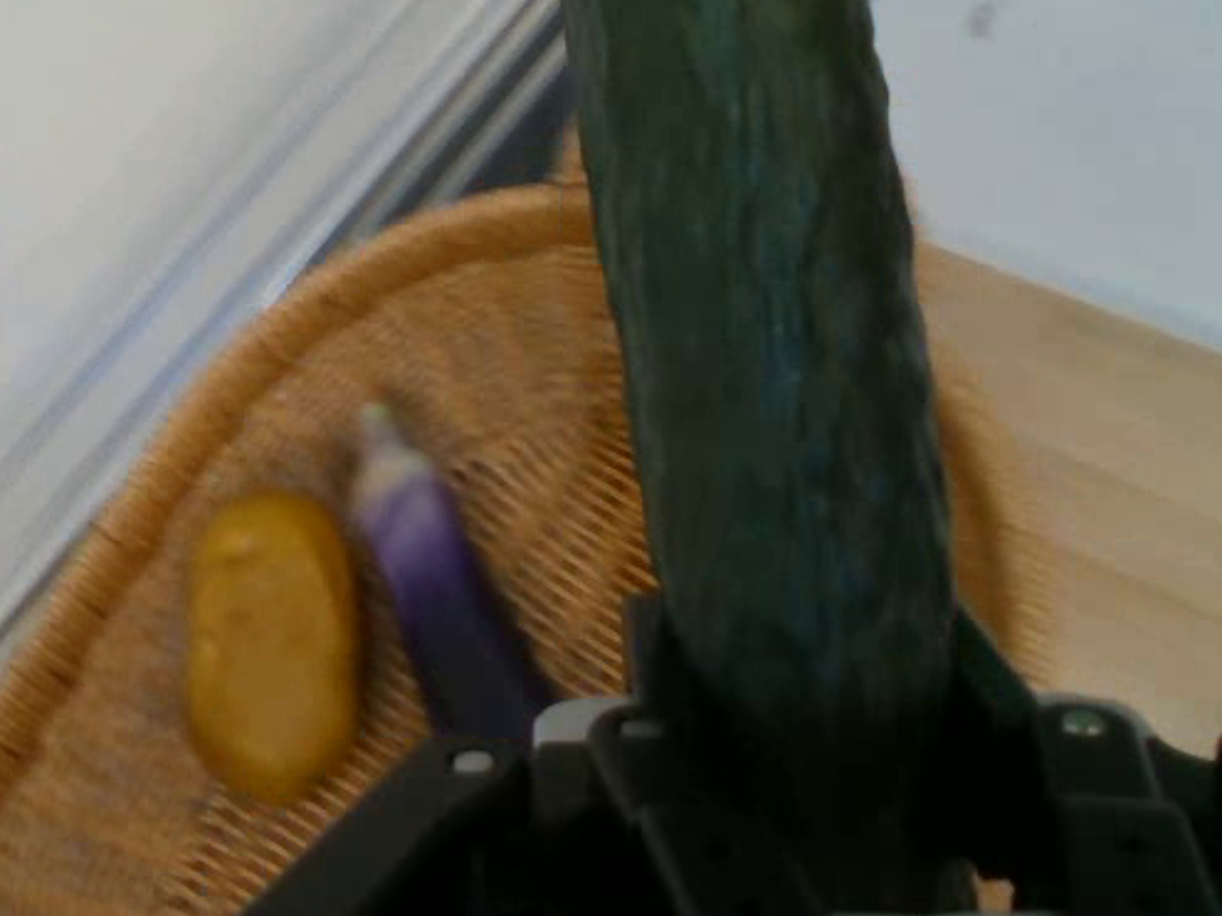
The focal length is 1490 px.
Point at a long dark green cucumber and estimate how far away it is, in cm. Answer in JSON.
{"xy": [759, 302], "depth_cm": 13.9}
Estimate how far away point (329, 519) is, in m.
0.451
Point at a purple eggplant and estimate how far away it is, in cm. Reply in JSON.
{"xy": [438, 598], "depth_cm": 44.7}
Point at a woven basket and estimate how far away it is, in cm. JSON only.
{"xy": [58, 820], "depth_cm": 45.5}
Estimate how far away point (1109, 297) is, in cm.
46.0
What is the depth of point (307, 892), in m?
0.113
